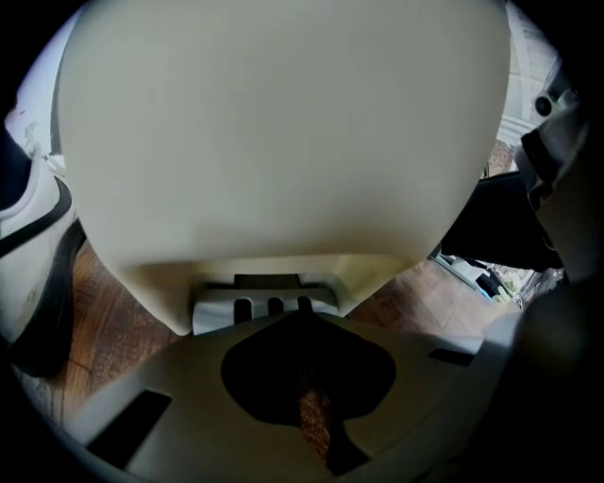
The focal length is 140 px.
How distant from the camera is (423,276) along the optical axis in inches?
11.92

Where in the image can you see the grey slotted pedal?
(269, 303)
